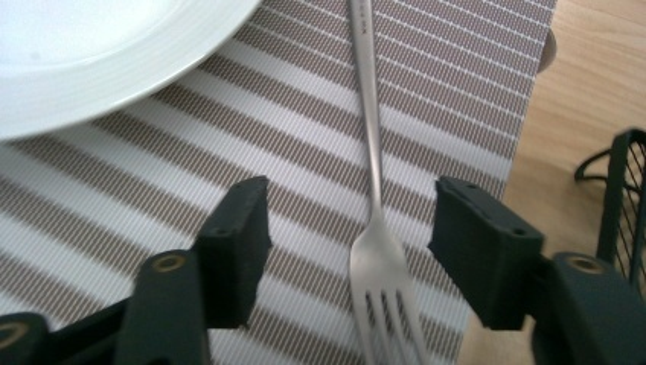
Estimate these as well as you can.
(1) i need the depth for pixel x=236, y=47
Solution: 0.159 m
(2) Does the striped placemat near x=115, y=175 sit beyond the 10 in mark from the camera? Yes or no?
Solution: no
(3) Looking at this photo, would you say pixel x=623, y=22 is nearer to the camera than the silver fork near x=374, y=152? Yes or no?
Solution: no
